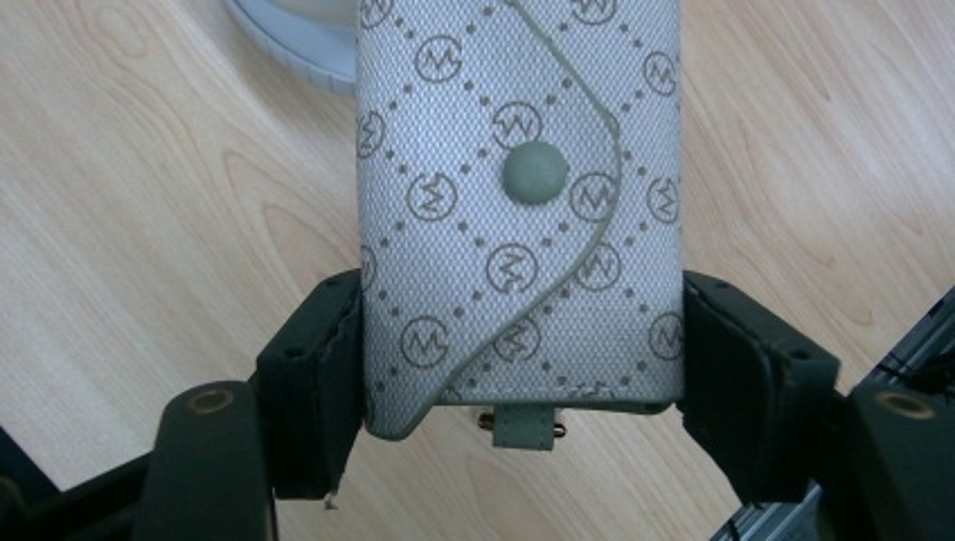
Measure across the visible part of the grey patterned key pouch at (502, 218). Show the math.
Actual span ≈ 5.1 cm
Opposite edges: (362, 219), (679, 217)
Apparent span = √((679 - 362)² + (219 - 217)²) = 317 px
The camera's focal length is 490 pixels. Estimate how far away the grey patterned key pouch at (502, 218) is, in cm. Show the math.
Depth = focal length × actual span / apparent span = 490 × 5.1 / 317 = 7.9 cm
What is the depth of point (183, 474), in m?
0.052
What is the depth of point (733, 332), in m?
0.071
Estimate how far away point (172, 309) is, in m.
0.208
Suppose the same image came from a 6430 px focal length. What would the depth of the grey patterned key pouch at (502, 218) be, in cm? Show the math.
Depth = focal length × actual span / apparent span = 6430 × 5.1 / 317 = 103.4 cm
